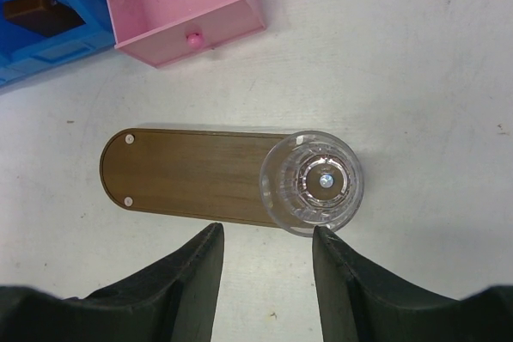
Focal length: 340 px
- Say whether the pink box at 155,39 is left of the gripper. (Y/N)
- Y
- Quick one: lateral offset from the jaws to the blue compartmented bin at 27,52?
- 11.6 in left
